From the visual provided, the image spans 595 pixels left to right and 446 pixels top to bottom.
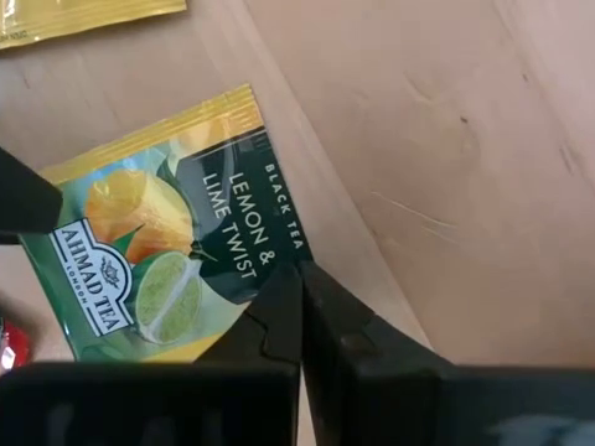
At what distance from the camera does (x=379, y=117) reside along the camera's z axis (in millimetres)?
99

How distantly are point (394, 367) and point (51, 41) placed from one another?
12.1 centimetres

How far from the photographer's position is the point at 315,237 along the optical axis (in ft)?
0.351

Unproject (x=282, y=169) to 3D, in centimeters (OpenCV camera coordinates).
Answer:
(-0.4, -1.4, 10.5)

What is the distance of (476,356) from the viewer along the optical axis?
0.107 meters

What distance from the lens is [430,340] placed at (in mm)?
108

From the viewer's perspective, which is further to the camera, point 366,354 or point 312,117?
point 312,117

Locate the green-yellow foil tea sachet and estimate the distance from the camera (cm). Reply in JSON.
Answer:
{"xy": [163, 236], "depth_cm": 10.4}

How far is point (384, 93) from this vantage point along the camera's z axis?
98mm

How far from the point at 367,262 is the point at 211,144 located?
2.00 inches

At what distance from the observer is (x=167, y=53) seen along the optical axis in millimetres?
104

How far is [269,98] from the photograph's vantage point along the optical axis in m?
0.102

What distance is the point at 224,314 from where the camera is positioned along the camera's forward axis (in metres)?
0.109

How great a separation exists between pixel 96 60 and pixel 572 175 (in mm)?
123

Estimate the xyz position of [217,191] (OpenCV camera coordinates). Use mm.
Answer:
(-21, -8, 104)

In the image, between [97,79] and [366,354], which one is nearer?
[366,354]

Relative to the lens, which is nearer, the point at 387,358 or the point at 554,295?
the point at 387,358

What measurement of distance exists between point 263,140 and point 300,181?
14 mm
